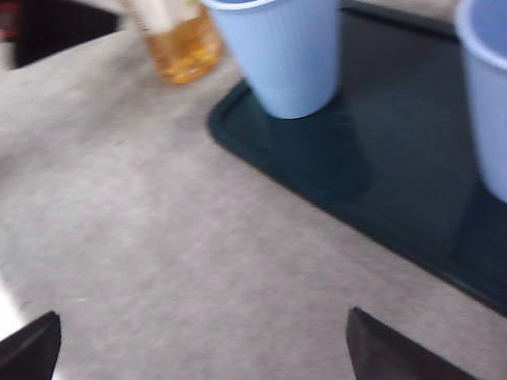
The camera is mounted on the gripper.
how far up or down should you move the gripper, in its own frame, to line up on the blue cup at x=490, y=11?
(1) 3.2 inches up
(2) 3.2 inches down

1

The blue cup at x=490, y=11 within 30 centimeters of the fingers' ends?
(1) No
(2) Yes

2

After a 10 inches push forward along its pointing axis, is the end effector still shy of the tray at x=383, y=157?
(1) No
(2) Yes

1

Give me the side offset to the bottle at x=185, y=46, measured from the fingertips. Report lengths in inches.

0.5 inches to the left

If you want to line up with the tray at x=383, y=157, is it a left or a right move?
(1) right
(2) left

1

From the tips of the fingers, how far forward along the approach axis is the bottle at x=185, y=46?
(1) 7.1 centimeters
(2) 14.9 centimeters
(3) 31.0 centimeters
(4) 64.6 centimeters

3

